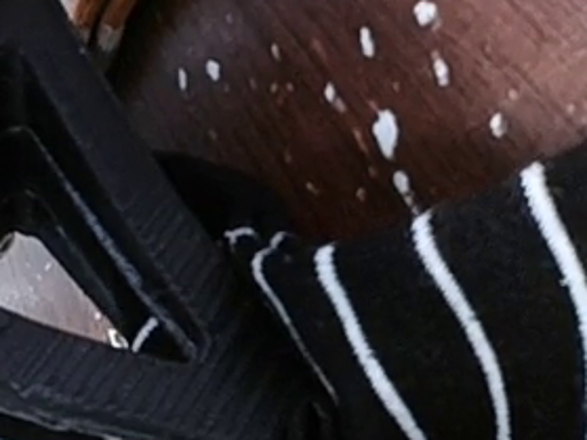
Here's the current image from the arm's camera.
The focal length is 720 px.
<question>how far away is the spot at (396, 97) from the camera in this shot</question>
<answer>0.085 m.</answer>
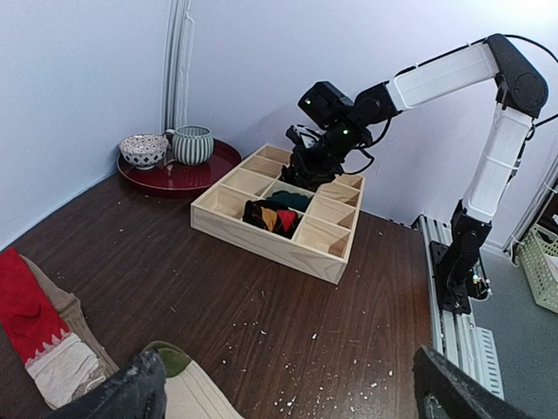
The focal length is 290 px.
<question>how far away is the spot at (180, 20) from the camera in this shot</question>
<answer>0.602 m.</answer>
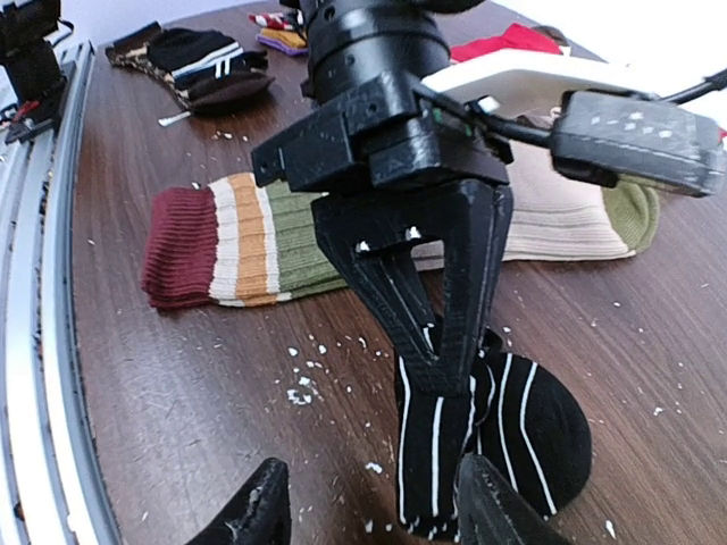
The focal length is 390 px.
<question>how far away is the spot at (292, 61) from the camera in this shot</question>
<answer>0.348 m.</answer>
